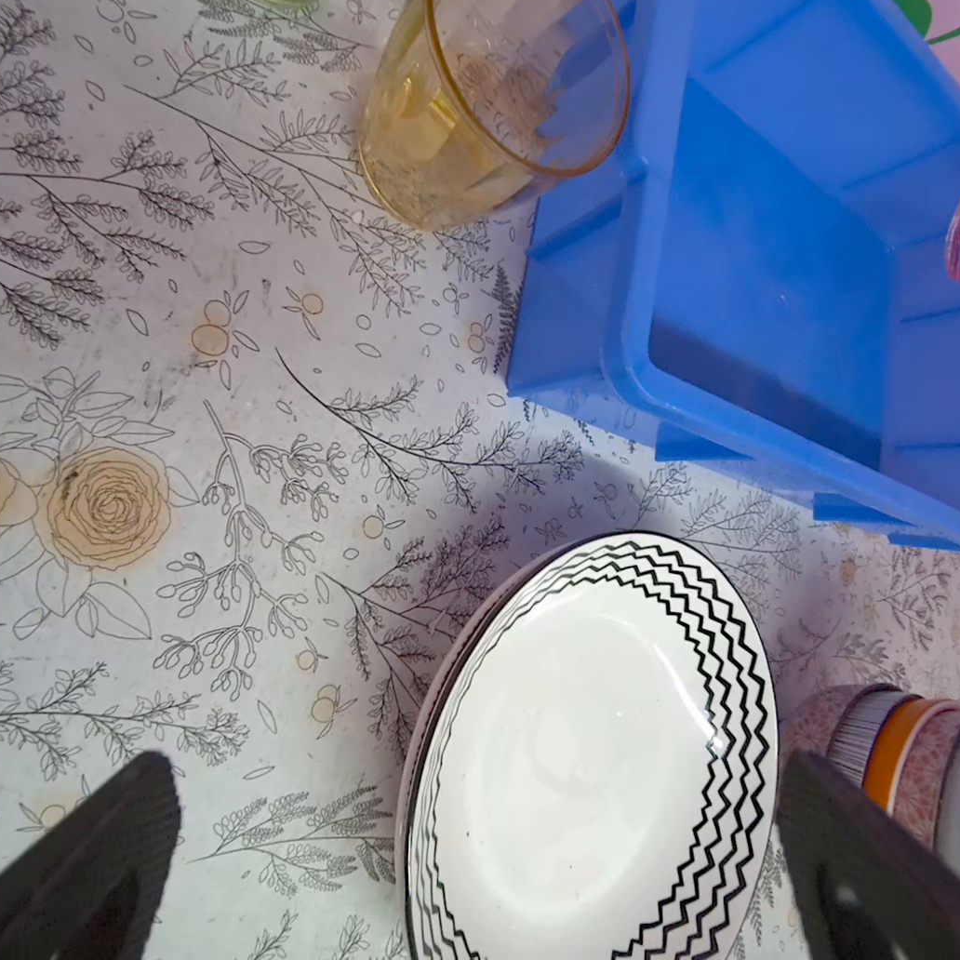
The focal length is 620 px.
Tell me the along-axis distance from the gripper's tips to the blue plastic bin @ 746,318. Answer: 32.0 cm along the approach axis.
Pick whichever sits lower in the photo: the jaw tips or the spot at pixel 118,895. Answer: The spot at pixel 118,895 is lower in the photo.
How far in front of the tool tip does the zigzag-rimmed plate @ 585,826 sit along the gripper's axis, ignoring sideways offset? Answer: It's 12.3 cm.
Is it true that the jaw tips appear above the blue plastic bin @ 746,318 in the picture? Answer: No.
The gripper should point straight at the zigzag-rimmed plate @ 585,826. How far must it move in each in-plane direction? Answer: 5.1 cm to the right and 20.1 cm down should do it.
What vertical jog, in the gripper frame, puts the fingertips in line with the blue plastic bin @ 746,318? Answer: The TCP, moving up or down in the gripper's own frame to center on the blue plastic bin @ 746,318, needs to go 3.1 cm down.
